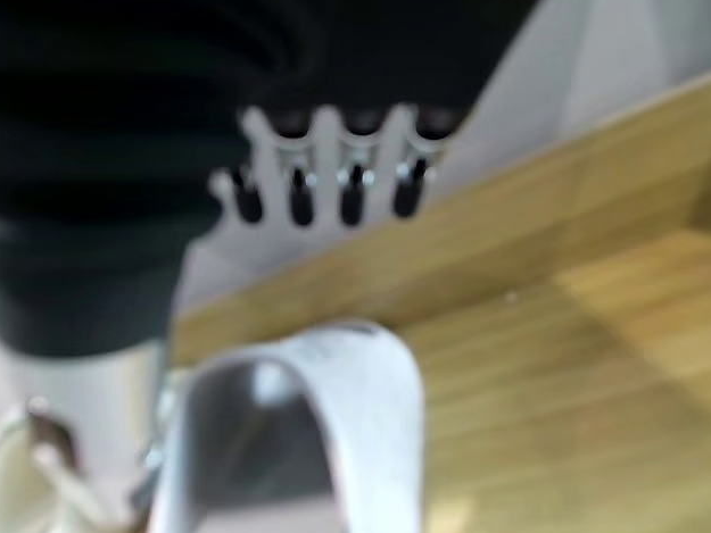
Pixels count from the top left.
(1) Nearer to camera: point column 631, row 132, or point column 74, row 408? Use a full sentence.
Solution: Point column 631, row 132 and point column 74, row 408 differ in depth, and the closer of them is point column 74, row 408.
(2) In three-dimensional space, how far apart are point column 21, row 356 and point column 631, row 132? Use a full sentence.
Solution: The distance of point column 21, row 356 from point column 631, row 132 is about 14.4 inches.
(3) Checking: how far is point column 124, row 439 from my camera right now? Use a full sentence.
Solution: The image puts point column 124, row 439 at a depth of 3.7 inches.
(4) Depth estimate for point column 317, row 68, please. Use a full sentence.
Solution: Along the camera's viewing axis, point column 317, row 68 is 2.6 inches out.
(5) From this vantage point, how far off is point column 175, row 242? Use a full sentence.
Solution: From the lens, point column 175, row 242 is about 2.6 inches away.
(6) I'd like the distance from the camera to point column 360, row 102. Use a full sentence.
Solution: The distance from the camera to point column 360, row 102 is 3.0 inches.
